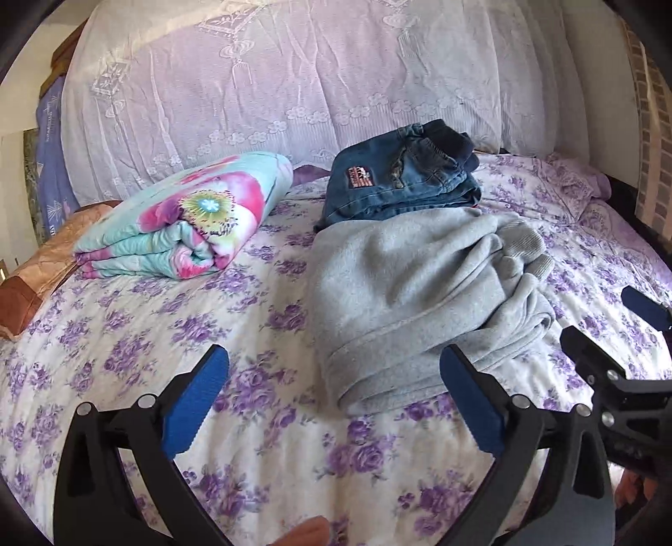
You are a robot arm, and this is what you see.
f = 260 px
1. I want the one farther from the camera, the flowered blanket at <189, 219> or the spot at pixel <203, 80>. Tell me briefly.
The spot at pixel <203, 80>, by depth.
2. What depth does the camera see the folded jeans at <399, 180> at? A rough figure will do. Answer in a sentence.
It's about 324 millimeters away.
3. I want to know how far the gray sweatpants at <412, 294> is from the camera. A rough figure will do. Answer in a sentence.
That's 200 millimeters.
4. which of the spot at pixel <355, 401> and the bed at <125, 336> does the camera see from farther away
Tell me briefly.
The bed at <125, 336>.
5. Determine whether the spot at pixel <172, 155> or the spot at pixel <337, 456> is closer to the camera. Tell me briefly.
Going with the spot at pixel <337, 456>.
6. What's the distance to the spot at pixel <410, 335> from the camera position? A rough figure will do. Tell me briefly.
Roughly 162 millimeters.
